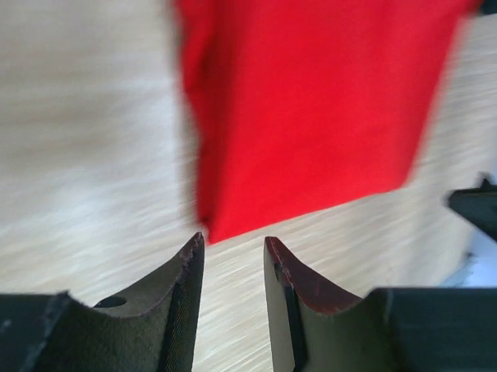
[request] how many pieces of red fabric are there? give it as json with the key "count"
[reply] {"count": 1}
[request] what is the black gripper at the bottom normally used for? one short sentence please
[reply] it's used for grasping and picking things up.
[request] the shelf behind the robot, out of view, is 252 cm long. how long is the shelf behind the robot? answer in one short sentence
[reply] the shelf behind the robot is 252 cm long.
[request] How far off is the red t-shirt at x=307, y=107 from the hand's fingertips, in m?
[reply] 0.126
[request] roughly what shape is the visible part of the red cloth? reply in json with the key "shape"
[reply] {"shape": "roughly rectangular"}
